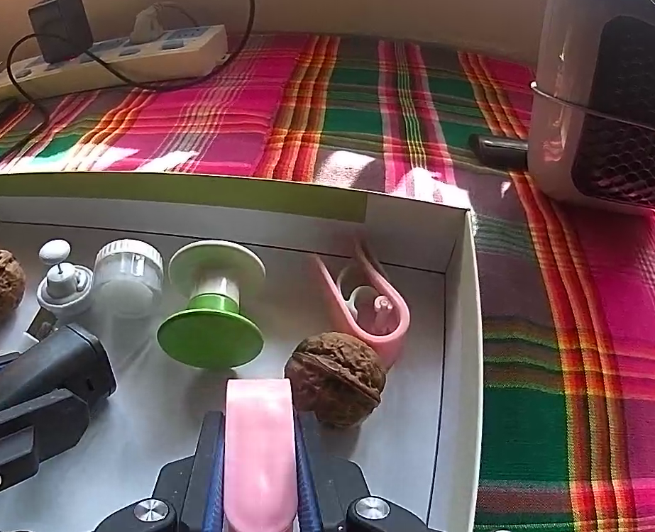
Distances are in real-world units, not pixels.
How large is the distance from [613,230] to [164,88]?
12.69 inches

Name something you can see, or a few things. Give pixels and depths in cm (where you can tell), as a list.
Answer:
- small grey heater (620, 89)
- pink clip (370, 302): 14.7 cm

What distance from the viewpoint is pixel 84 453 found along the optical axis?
11.8cm

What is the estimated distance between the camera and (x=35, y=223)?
0.193 m

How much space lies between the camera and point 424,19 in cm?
37.7

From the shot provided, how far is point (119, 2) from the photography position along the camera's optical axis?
373 mm

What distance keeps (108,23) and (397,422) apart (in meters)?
0.487

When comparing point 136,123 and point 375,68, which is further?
point 375,68

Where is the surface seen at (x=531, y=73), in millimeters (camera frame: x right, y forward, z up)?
(205, 366, 190)

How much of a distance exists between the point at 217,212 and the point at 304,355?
0.077 m

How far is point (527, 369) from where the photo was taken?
0.490ft

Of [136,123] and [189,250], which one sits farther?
[136,123]

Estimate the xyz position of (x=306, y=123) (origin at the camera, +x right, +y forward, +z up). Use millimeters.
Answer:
(-11, 264, 89)

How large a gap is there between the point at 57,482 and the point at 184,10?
0.441 metres

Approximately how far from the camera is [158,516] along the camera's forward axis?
0.222ft

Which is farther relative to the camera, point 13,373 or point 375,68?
point 375,68

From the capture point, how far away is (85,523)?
0.102m

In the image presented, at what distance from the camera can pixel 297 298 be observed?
0.164 m
